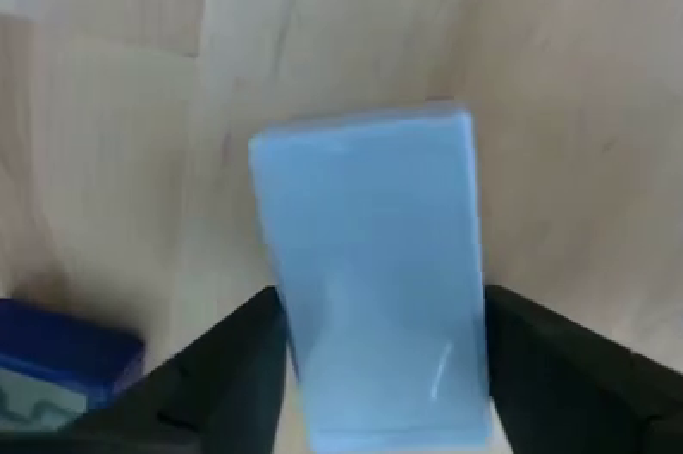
(1) Give your best guess for how wide the pale blue block @ (377, 296) is. Give it in meters.
Solution: Approx. 0.034 meters
(2) What's the camera depth reading for the small dark rectangle @ (40, 365)? Give it in meters.
Solution: Approx. 0.110 meters
